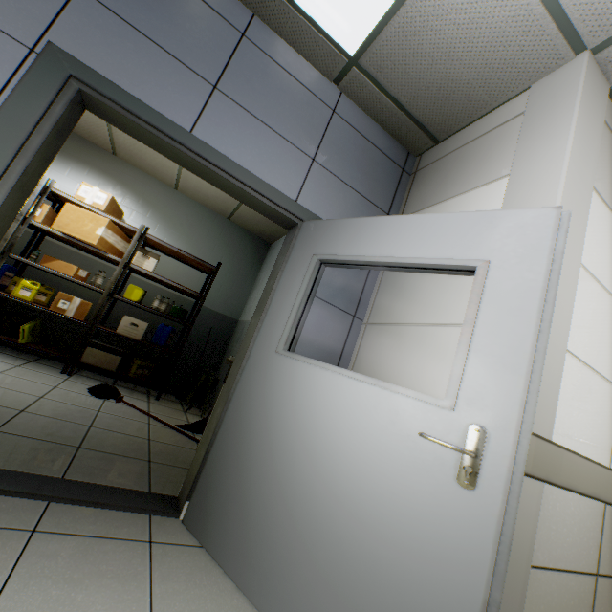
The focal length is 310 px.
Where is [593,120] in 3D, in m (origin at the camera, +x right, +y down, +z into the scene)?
(1.64, -1.05, 1.74)

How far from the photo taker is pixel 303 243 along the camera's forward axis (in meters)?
2.10

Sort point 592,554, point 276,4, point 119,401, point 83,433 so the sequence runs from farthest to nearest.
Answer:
point 119,401, point 83,433, point 276,4, point 592,554

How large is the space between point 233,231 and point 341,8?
4241 millimetres

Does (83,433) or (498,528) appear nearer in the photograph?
(498,528)

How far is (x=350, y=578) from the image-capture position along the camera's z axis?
1.19 meters

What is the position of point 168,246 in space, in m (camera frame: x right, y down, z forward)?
(-2.09, -0.91, 4.65)

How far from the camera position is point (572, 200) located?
1586mm

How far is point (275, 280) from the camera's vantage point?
7.16 feet

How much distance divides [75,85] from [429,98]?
2.33 metres

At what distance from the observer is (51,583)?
114 centimetres

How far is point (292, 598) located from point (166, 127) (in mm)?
2513

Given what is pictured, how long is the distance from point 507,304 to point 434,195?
4.84ft

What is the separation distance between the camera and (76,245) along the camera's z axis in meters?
4.62

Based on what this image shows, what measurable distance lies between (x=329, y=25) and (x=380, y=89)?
0.57 meters

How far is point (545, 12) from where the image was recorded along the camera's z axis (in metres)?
1.67

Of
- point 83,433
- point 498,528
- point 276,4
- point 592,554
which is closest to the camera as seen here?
point 498,528

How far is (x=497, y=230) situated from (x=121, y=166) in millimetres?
5710

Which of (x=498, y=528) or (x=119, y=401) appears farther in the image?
(x=119, y=401)

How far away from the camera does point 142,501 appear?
181cm

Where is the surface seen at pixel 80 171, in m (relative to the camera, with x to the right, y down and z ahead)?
(-3.53, -2.11, 4.80)

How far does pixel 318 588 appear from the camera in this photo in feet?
4.04

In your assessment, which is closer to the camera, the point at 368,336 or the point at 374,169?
the point at 368,336
